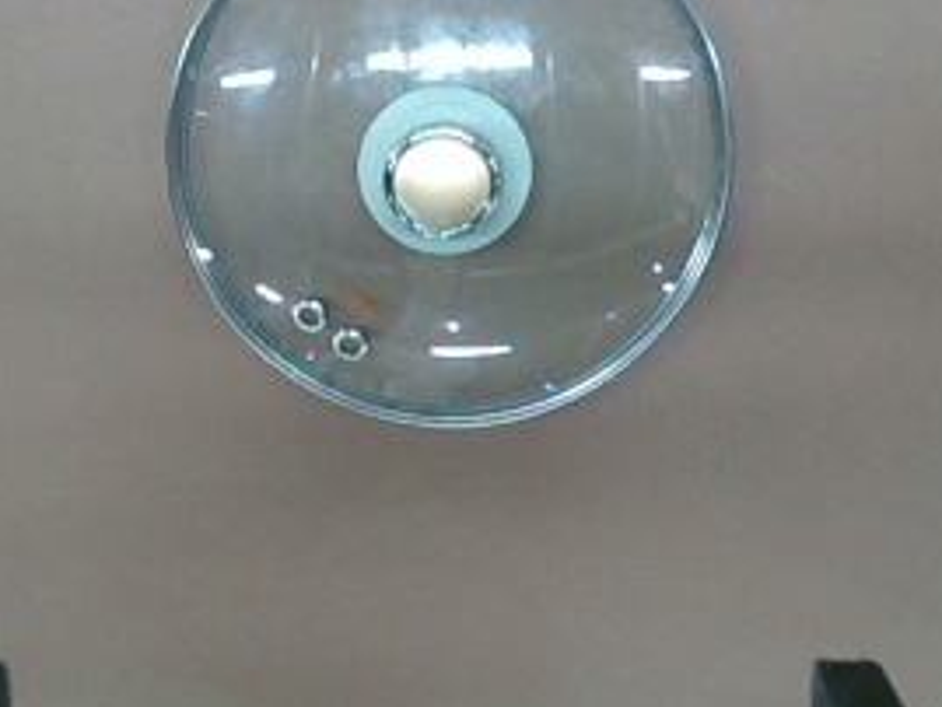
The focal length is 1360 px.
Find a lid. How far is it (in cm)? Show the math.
Pixel: (446, 145)
Edge pixels: (169, 148), (730, 148)
Size in pixels = 730 − 169 = 561 px
Physical size ≈ 23.7 cm
Distance from the camera = focal length × physical size ÷ size in pixels = 1360 × 23.7 ÷ 561 = 57.5 cm
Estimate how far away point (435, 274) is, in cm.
58.3
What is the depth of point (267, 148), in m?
0.576
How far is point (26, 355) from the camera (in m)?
0.593
